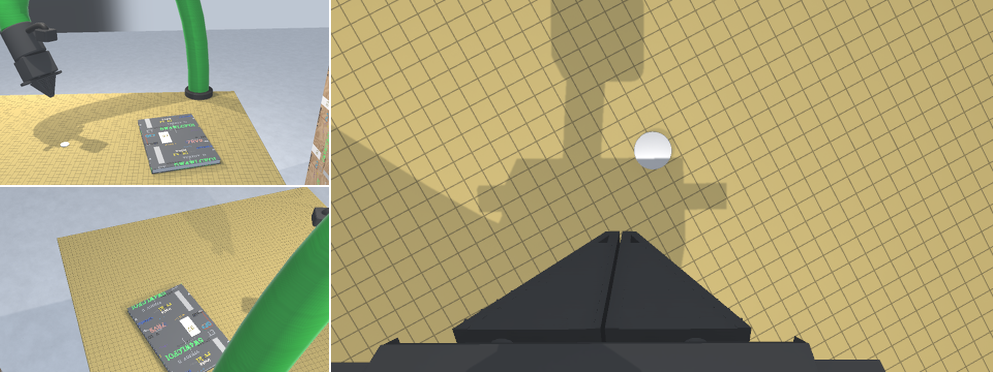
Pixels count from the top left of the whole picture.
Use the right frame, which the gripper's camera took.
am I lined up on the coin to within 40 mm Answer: yep
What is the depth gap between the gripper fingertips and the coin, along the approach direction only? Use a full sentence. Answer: The remaining forward travel before the fingers are even with the coin is 112 mm.
